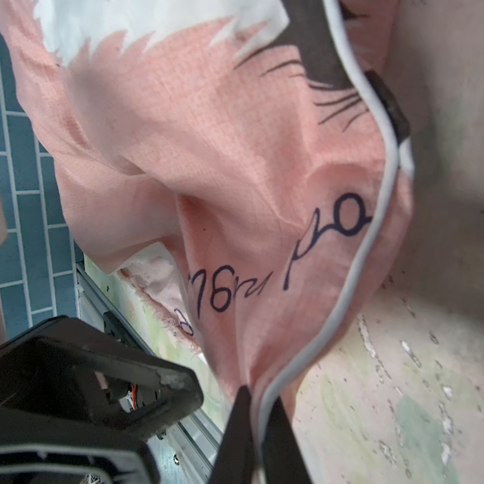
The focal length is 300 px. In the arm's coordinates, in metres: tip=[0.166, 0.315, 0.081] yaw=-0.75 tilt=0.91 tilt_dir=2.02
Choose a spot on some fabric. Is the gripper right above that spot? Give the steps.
Fabric: at (224, 137)
Going straight down, the gripper lands at: (369, 323)
Error right in the image: about -0.028 m
Error up in the image: about 0.076 m
Image right, in the arm's axes = (cos(yaw), sin(yaw)) = (cos(-0.75), sin(-0.75)) = (0.732, -0.682)
Image up, in the arm's axes = (-sin(yaw), cos(yaw)) = (0.682, 0.732)
Move = error right * image right + error up * image up = -0.028 * (0.732, -0.682) + 0.076 * (0.682, 0.732) = (0.031, 0.075) m
New position = tip + move = (0.166, 0.315) + (0.031, 0.075) = (0.197, 0.390) m
Length of the move = sqrt(0.031^2 + 0.075^2) = 0.081 m
Lined up (within 0.02 m)? 0.081 >= 0.02, so no
